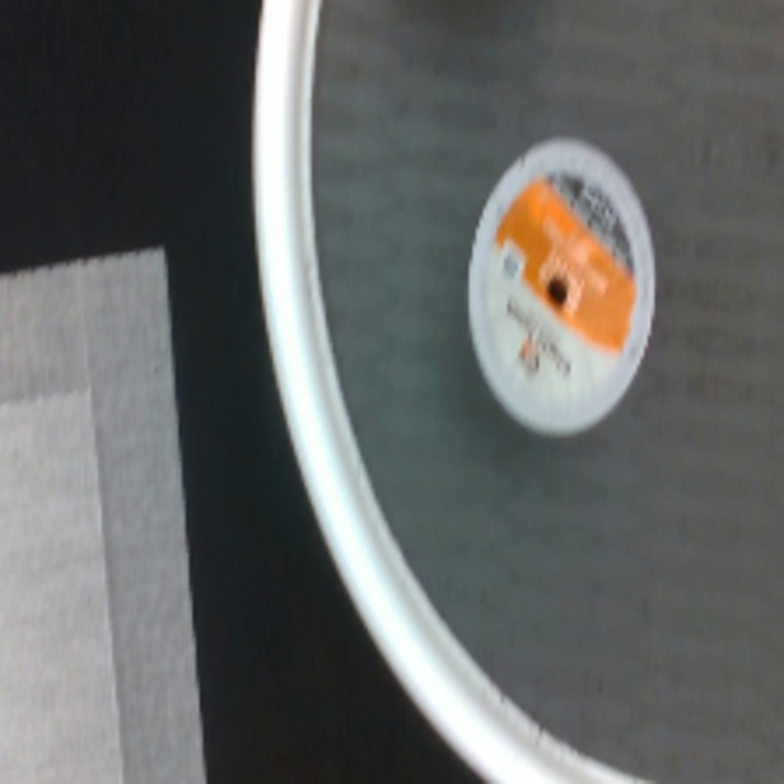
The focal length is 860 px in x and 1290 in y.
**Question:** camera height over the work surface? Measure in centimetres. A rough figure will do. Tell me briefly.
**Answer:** The camera is at 45 centimetres.

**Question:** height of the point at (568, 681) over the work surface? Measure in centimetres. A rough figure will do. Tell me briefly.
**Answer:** It's 17 centimetres up.

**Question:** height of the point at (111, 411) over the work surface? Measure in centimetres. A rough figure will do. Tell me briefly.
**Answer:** It's 0 centimetres up.

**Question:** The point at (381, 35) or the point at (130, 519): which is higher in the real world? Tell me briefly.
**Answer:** It's the point at (381, 35).

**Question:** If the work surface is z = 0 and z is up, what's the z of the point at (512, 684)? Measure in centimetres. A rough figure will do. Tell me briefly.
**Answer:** Its height is 17 centimetres.

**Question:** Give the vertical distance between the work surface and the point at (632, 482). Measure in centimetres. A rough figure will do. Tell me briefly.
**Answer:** Its height is 17 centimetres.

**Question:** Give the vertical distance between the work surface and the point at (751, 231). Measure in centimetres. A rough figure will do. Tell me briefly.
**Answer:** Its height is 17 centimetres.

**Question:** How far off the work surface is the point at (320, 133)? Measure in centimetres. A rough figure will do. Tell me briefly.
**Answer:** It's 18 centimetres up.

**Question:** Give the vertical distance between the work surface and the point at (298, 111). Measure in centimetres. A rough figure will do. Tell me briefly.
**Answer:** It's 18 centimetres up.

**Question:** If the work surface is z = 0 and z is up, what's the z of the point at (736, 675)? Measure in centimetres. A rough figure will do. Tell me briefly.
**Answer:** It's 17 centimetres up.

